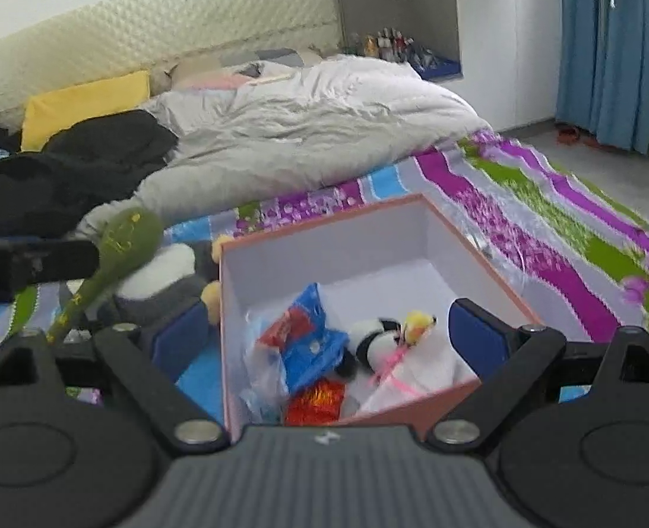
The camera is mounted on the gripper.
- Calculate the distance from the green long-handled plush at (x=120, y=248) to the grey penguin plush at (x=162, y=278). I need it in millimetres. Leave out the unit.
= 78
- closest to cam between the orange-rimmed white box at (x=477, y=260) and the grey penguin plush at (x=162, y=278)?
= orange-rimmed white box
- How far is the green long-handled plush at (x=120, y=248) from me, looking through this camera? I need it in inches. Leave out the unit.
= 23.1
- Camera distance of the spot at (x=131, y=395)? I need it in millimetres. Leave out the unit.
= 68
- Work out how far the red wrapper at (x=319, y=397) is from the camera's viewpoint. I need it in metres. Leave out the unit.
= 0.455
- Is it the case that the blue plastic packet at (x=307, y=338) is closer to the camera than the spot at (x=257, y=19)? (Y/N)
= Y
